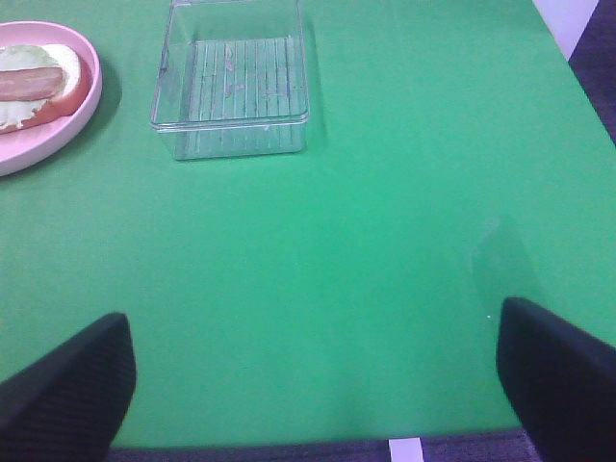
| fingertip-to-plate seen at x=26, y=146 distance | 417mm |
